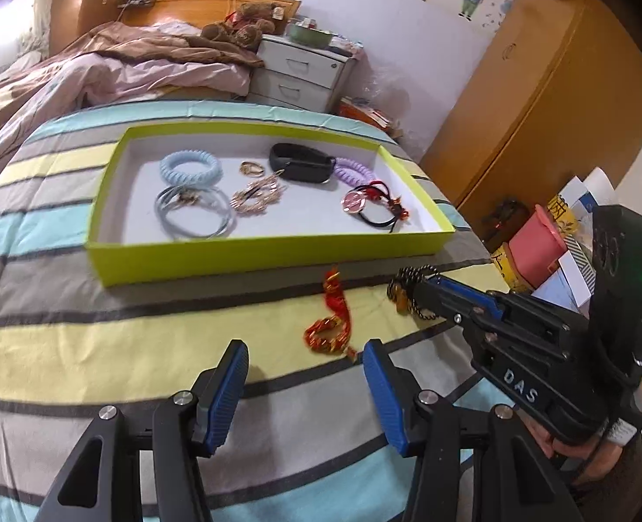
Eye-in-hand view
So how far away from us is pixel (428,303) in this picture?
16.5 cm.

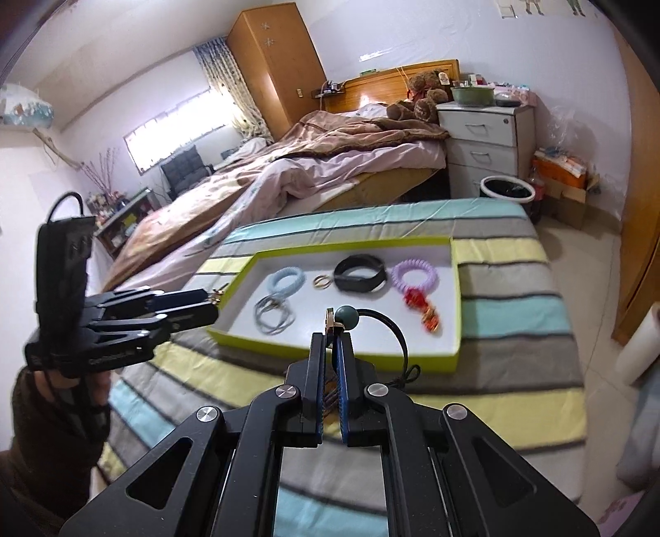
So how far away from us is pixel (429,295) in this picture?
25.2 cm.

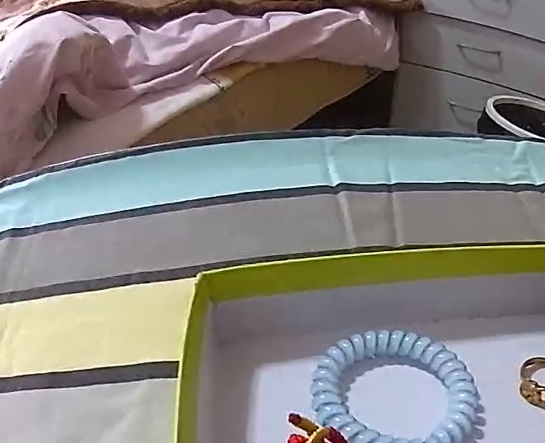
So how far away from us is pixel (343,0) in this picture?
100.1 cm.

